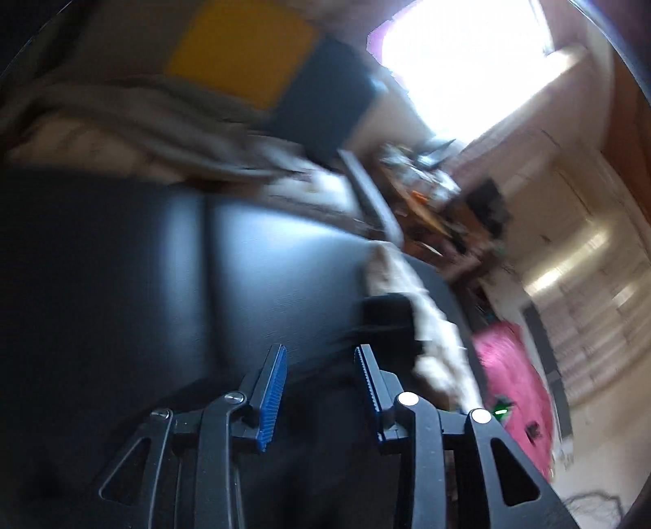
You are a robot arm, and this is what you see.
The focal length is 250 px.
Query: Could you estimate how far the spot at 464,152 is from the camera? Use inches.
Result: It's roughly 50.1 in from the lens.
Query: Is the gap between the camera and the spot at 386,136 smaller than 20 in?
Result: No.
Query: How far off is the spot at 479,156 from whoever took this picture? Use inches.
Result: 49.1 in.
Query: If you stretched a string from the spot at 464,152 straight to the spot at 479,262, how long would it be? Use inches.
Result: My estimate is 49.1 in.
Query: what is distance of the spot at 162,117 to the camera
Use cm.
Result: Approximately 39.1 cm.
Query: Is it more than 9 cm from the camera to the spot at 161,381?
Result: Yes.
